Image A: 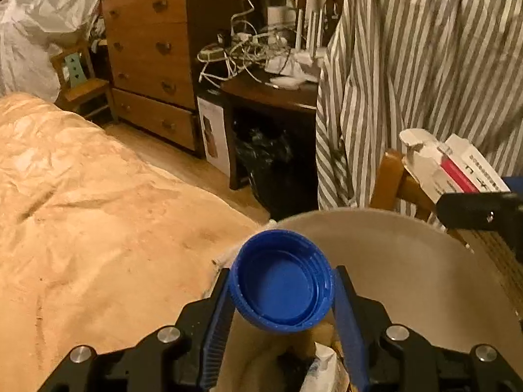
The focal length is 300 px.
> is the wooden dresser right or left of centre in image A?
Left
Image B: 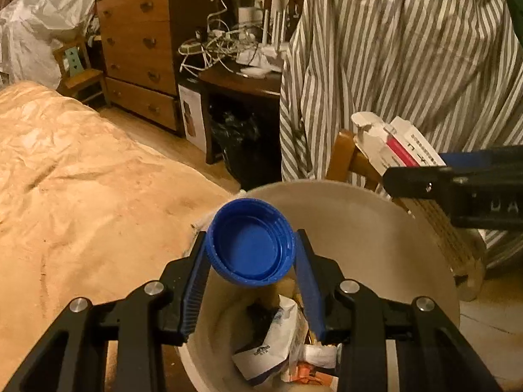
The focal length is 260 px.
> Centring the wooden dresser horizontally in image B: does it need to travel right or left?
Right
